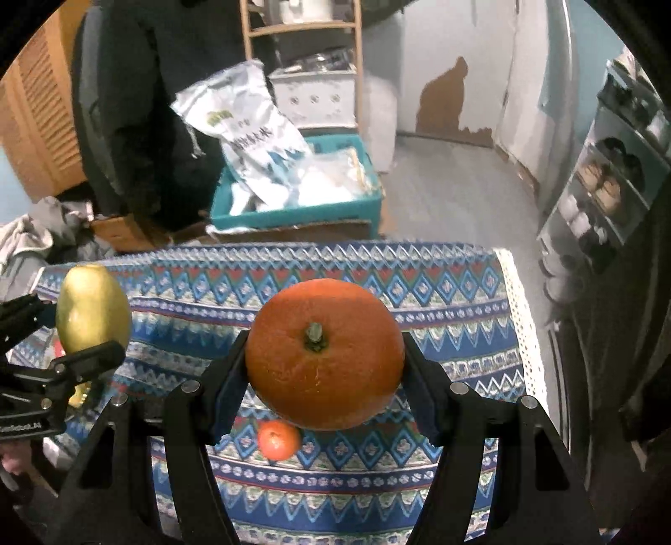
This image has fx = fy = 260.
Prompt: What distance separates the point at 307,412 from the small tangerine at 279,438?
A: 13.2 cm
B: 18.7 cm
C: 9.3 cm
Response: B

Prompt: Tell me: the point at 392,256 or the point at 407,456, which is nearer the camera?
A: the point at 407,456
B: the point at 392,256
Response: A

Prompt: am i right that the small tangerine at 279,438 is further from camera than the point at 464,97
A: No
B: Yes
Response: A

